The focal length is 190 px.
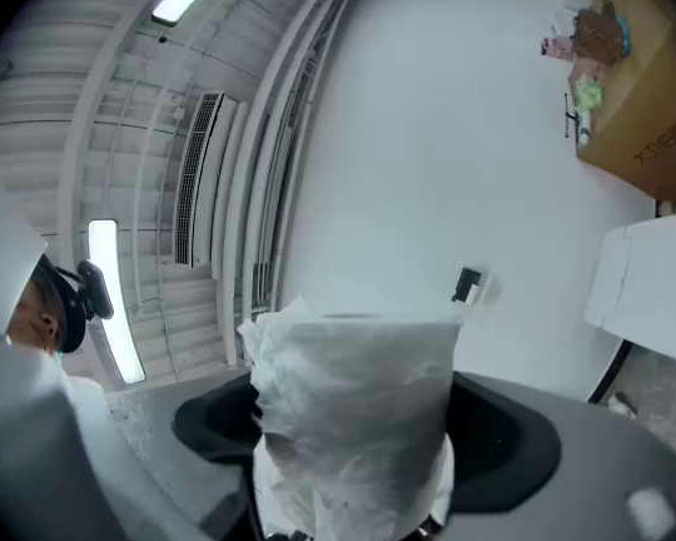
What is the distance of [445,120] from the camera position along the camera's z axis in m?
0.891

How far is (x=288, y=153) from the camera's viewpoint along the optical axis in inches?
63.17

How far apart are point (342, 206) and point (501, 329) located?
1.328 m

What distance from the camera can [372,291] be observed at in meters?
1.285

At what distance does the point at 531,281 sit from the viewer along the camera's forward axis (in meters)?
0.689

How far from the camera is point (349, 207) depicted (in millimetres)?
1357

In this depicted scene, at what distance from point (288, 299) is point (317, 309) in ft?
1.324

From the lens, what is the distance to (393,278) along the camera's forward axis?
1183 mm

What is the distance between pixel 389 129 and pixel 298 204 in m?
0.992

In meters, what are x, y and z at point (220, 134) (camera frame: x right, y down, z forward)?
(-0.908, -1.036, 1.167)

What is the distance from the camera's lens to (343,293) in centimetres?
144.2

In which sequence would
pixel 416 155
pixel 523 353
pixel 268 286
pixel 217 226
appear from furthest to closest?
pixel 268 286 > pixel 217 226 > pixel 416 155 > pixel 523 353

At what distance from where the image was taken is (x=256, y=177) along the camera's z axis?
1.404 m

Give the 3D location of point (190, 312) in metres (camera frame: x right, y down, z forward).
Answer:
(-1.500, 0.407, 1.655)

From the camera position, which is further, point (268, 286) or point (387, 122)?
point (268, 286)

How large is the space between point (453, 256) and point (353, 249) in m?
0.678

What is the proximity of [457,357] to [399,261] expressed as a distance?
70.1 centimetres

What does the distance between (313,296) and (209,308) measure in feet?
3.852

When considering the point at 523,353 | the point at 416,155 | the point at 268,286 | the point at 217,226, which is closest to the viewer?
the point at 523,353

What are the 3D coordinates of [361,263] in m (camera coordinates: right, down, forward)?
(0.163, -0.049, 1.328)

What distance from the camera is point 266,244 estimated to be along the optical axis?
1.777m

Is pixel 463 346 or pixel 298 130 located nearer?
pixel 463 346
